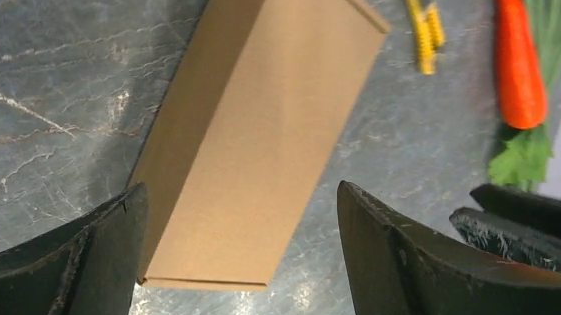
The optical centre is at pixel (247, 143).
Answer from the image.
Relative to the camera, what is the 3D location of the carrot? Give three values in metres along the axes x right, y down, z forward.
(0.289, -0.067, 0.412)
